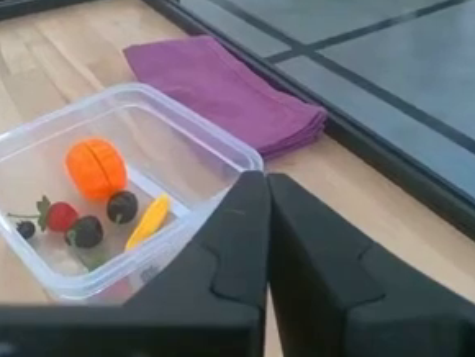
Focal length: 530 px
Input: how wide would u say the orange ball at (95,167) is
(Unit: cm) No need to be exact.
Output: Maybe 4 cm.
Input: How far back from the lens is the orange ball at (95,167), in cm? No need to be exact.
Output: It's about 41 cm away.
